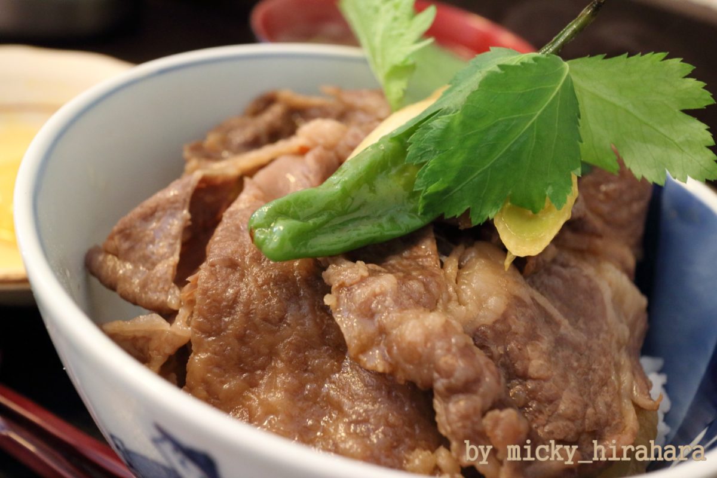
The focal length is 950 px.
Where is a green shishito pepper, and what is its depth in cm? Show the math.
Location: (362, 189)
Endpoints: (272, 259), (528, 55)
Apparent span = √((528 - 272)² + (259 - 55)²) = 327 px
Actual span ≈ 6.2 cm
Distance from the camera = focal length · actual span / apparent span = 950 · 6.2 / 327 = 18.0 cm
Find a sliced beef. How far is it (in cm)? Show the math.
Location: (294, 342)
Endpoints: (222, 219), (388, 466)
Apparent span = √((388 - 222)² + (466 - 219)²) = 298 px
Actual span ≈ 5.6 cm
Distance from the camera = focal length · actual span / apparent span = 950 · 5.6 / 298 = 17.9 cm
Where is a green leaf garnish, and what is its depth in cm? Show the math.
Location: (502, 143)
Endpoints: (422, 208), (572, 87)
Apparent span = √((572 - 422)² + (208 - 87)²) = 193 px
Actual span ≈ 3.6 cm
Distance from the camera = focal length · actual span / apparent span = 950 · 3.6 / 193 = 17.7 cm
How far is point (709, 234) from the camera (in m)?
0.21
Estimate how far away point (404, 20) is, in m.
0.23
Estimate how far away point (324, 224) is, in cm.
17.7
